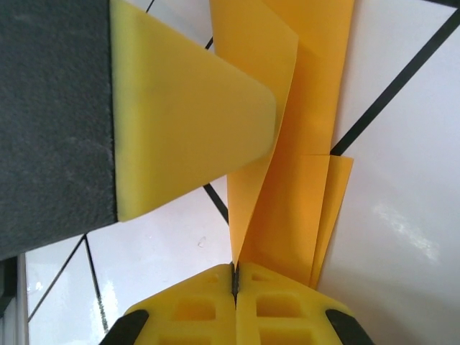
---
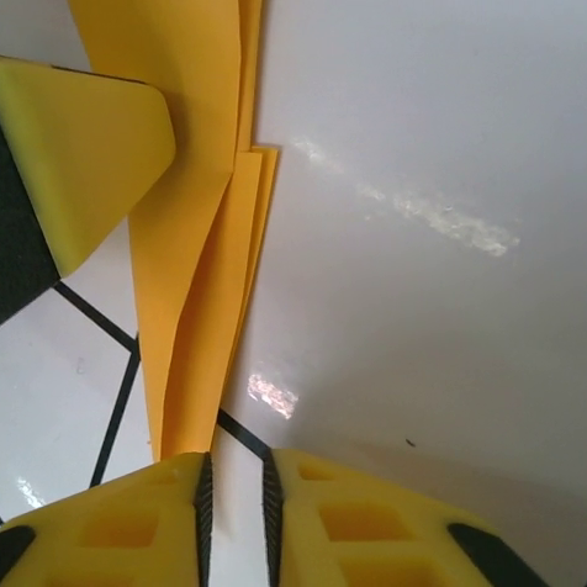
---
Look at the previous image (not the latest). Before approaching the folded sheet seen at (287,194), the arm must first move 1.8 centimetres right and 2.3 centimetres up.
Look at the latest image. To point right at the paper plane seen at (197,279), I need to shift 0.9 centimetres left and 2.7 centimetres up.
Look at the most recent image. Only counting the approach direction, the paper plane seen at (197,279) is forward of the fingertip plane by 3.2 centimetres.
